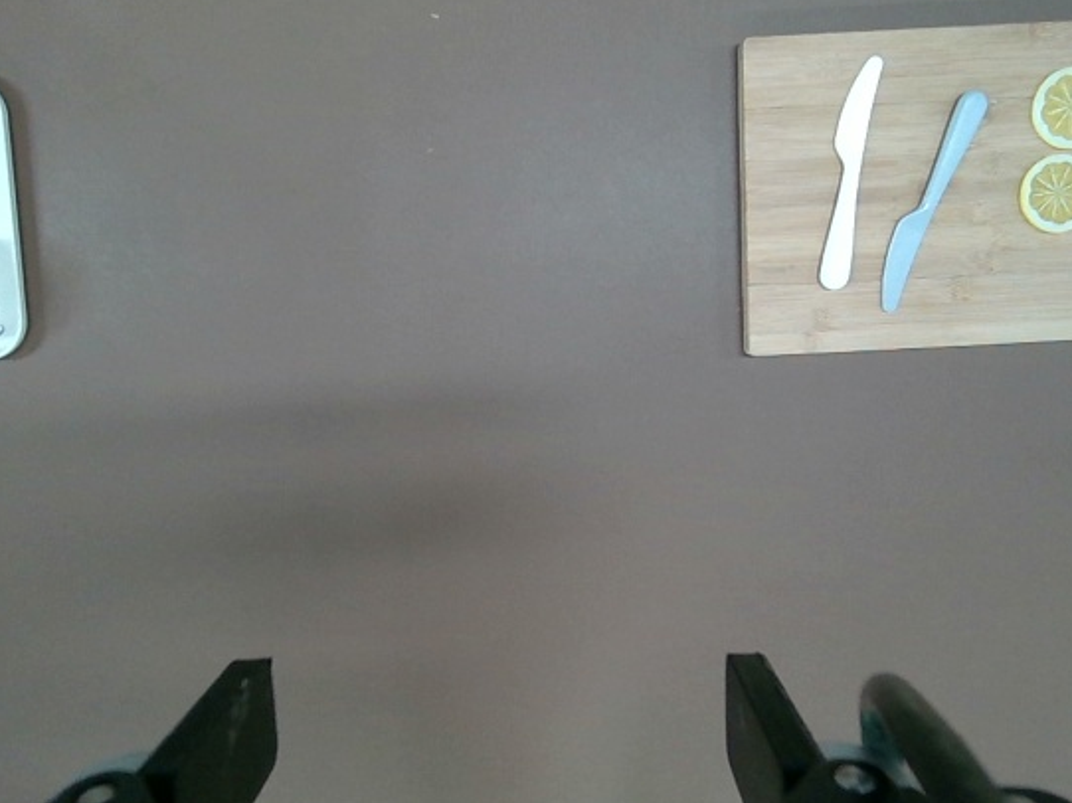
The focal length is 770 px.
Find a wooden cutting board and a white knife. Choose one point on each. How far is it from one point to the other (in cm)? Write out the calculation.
Wooden cutting board: pixel (991, 277), depth ~ 59.0 cm
White knife: pixel (855, 113), depth ~ 57.0 cm
Offset across the image ~ 16.6 cm
Depth offset = 59.0 - 57.0 = 2.0 cm
Total distance = sqrt(offset across the image**2 + depth offset**2) = sqrt(16.6**2 + 2.0**2) = 16.7 cm
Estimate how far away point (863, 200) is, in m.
0.579
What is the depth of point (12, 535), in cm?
62.7
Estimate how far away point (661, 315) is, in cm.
60.6
